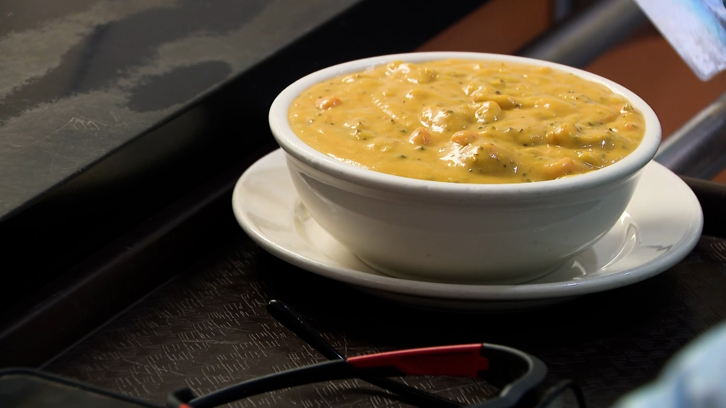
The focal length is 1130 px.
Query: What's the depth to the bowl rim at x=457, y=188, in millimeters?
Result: About 366 millimeters
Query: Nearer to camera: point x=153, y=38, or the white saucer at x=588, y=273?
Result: The white saucer at x=588, y=273
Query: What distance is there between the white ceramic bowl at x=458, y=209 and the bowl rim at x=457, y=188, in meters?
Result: About 0.009 meters
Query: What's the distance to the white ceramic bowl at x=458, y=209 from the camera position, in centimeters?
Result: About 37.2 centimeters
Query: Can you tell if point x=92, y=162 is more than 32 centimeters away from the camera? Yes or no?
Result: Yes
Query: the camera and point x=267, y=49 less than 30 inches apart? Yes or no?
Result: Yes
